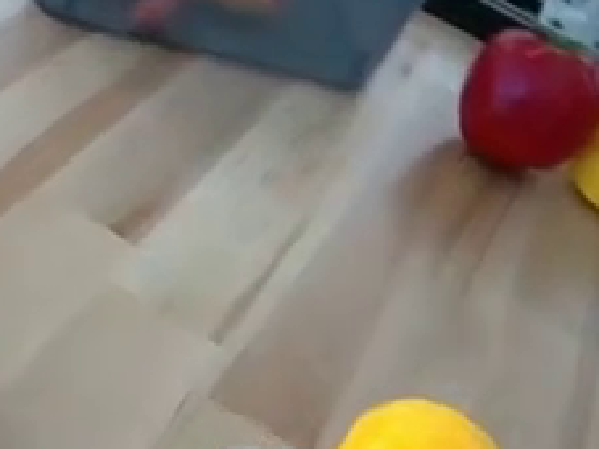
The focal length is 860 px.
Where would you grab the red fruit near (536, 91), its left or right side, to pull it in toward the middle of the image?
left
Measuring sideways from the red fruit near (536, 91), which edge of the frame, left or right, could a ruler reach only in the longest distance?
left
